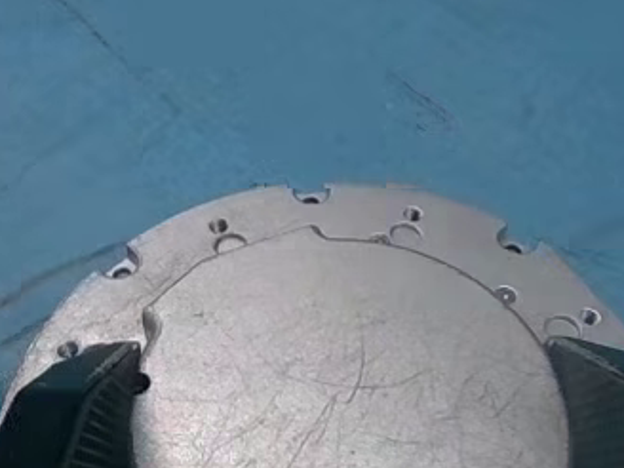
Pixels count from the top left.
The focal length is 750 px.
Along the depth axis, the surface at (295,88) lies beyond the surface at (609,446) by 11.6 cm.
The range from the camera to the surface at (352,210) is 12.6 cm.
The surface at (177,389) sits 9.6 cm from the camera.
